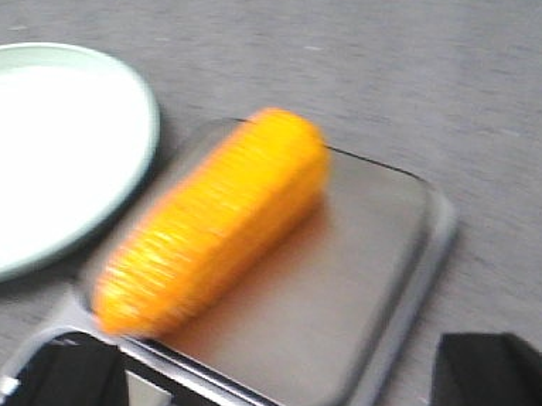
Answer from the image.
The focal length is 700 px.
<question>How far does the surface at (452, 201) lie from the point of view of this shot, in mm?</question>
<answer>Roughly 390 mm.</answer>
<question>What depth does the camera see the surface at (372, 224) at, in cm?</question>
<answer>The surface at (372, 224) sits about 33.6 cm away.</answer>
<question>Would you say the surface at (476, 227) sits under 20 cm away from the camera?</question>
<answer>nope</answer>
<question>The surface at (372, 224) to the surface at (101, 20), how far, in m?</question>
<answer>I get 0.306 m.</answer>
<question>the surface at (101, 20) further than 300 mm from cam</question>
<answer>yep</answer>
